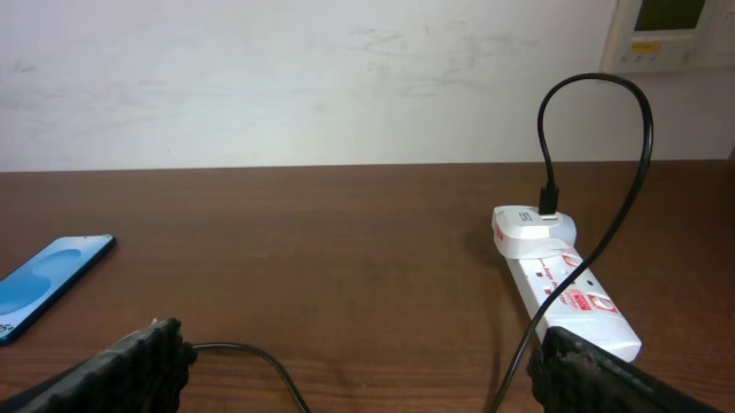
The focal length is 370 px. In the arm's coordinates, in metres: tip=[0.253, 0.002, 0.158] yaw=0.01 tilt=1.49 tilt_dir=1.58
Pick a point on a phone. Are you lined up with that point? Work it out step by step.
Phone: at (31, 288)
Where the gripper would land if lowered straight down: below the image
Offset right in the image ≈ -0.340 m
Offset up in the image ≈ 0.212 m
Image right, in the arm's axes = (cos(yaw), sin(yaw)) = (cos(0.01), sin(0.01)) = (1.000, 0.010)
Image up, in the arm's axes = (-sin(yaw), cos(yaw)) = (-0.010, 1.000)
Move = offset right × image right + offset up × image up = -0.340 × (1.000, 0.010) + 0.212 × (-0.010, 1.000) = (-0.342, 0.209) m
New position = tip + move = (0.253, 0.002) + (-0.342, 0.209) = (-0.089, 0.211) m
Length of the move = √((-0.342)² + 0.209²) = 0.401 m
Lined up (within 0.02 m)? 0.401 ≥ 0.02, so no
